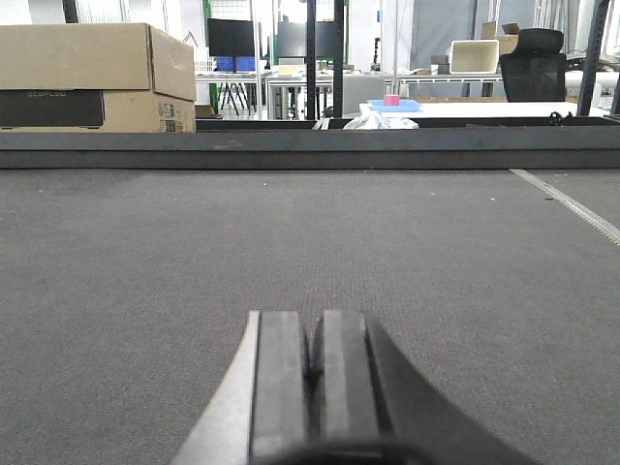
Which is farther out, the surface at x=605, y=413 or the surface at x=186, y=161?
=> The surface at x=186, y=161 sits farther back.
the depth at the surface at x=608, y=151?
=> Somewhere near 0.998 meters.
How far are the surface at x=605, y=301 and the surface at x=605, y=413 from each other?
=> About 0.171 meters.
